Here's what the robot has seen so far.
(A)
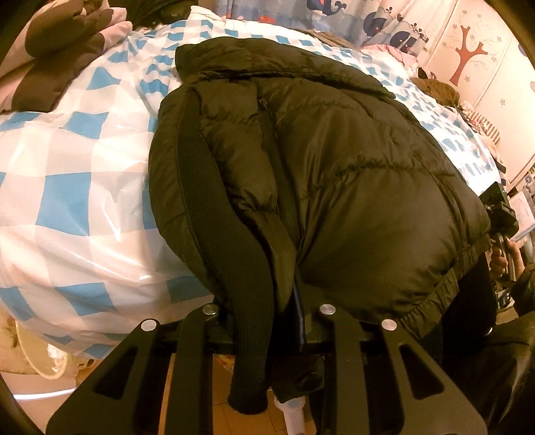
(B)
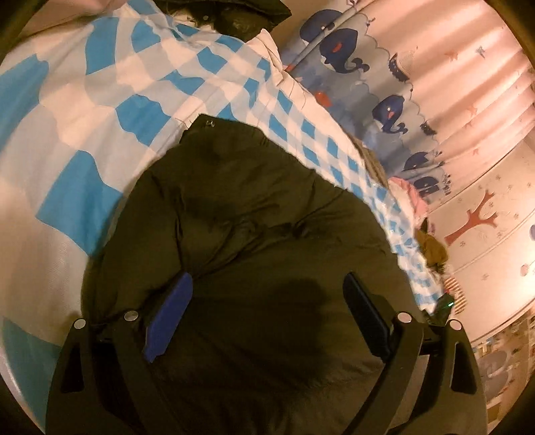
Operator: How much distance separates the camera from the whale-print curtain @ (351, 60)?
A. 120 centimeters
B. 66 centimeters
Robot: B.
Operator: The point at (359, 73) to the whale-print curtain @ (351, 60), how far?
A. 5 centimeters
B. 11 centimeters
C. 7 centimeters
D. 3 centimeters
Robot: C.
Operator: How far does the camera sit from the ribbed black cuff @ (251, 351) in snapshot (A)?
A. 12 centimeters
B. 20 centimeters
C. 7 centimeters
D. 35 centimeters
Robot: C.
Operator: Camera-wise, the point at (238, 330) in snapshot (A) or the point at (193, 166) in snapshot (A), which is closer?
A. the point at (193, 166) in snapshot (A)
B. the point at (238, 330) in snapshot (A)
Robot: B.
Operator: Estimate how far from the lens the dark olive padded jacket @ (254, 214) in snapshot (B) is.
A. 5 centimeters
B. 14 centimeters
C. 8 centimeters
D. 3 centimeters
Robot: B.
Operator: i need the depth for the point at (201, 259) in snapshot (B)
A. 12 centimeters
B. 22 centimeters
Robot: A.
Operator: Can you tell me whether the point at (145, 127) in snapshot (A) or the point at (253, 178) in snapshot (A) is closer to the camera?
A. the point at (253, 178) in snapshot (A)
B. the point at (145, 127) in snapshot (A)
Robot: A.
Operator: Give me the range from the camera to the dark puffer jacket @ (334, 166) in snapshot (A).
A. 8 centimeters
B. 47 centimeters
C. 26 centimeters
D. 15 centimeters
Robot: D.
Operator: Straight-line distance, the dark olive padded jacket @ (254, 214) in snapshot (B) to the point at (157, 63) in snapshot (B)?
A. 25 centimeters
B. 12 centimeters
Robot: A.
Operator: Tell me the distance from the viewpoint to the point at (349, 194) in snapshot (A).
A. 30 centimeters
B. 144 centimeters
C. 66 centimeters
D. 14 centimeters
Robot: D.
